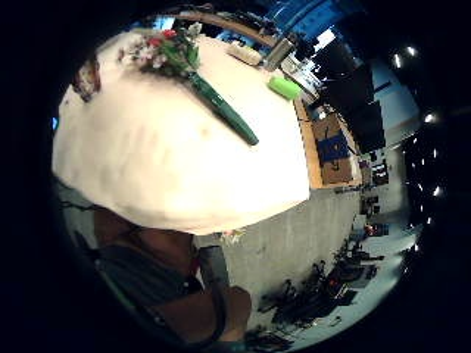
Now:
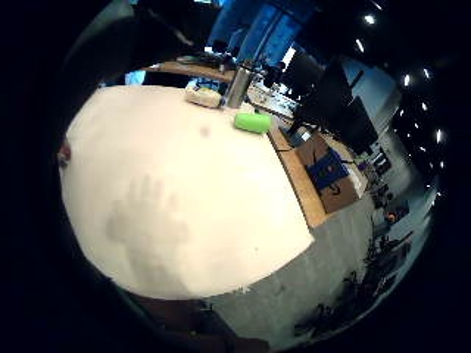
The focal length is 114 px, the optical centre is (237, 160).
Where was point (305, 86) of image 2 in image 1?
[335, 72]
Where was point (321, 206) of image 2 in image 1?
[320, 176]
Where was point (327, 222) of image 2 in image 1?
[315, 203]
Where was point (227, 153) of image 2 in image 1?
[262, 106]
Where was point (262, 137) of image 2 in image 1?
[288, 102]
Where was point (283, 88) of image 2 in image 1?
[310, 65]
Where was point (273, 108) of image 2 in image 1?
[299, 80]
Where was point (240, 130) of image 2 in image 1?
[272, 90]
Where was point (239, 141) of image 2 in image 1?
[271, 100]
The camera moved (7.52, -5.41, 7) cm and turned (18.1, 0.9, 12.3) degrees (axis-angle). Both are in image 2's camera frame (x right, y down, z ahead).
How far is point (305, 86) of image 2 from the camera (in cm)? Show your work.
Same point in image 1: (335, 72)
Lens distortion: too large to triangulate
Depth by eye ≈ 79.9 cm
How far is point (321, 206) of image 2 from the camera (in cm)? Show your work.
Same point in image 1: (320, 176)
Lens distortion: too large to triangulate
Depth by eye ≈ 39.3 cm
